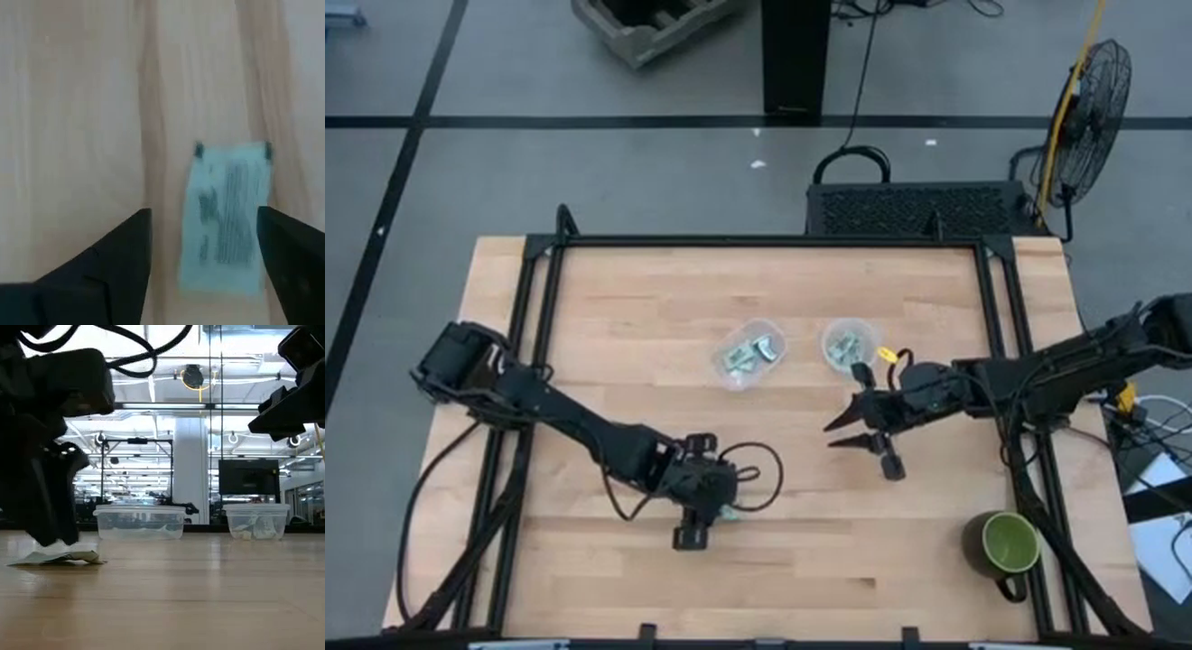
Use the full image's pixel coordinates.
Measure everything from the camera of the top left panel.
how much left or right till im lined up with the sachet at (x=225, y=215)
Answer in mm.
10 mm right
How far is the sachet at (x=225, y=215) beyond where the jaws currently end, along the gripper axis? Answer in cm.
0.7 cm
